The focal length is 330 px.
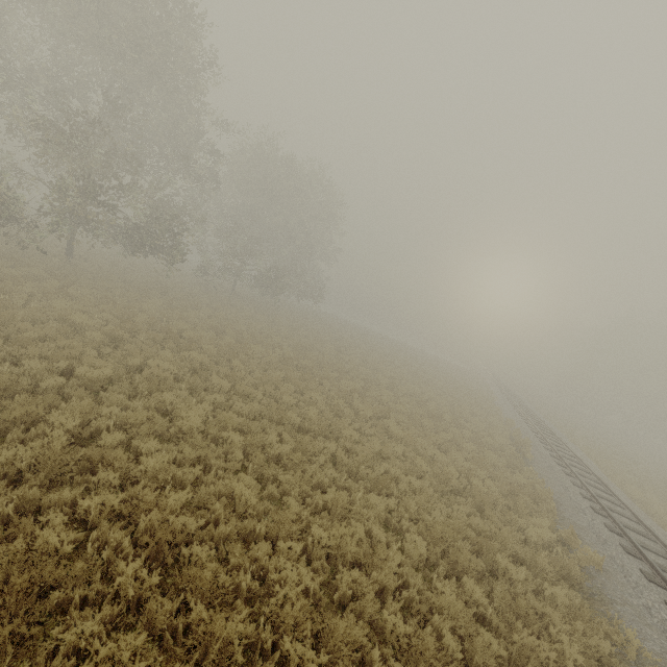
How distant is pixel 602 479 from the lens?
1659cm

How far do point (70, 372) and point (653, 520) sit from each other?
24642mm

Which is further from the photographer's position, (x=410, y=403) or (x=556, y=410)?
(x=556, y=410)

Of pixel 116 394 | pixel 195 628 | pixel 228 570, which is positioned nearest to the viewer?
pixel 195 628

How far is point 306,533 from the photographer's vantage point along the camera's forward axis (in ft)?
21.9

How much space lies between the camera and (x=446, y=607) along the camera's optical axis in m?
5.96

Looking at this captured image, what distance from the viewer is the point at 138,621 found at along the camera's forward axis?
4.20m

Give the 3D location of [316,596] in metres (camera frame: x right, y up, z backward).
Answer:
(-0.28, -4.35, -5.51)

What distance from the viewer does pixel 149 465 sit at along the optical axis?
636 cm

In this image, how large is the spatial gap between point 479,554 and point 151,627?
285 inches

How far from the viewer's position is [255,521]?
6.32 metres

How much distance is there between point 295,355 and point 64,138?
49.8ft

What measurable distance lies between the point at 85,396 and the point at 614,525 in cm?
1727

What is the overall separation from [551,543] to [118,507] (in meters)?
11.3

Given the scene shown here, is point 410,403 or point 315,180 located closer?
point 410,403

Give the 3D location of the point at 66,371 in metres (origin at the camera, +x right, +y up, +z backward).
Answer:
(-7.40, -1.05, -9.23)

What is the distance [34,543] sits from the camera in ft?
14.1

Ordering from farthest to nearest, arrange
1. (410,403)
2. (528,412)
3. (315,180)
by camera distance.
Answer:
(315,180) → (528,412) → (410,403)

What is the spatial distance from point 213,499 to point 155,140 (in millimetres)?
24334

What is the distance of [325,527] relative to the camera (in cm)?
695

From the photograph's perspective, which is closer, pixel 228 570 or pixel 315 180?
pixel 228 570

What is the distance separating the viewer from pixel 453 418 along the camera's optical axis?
19.4m
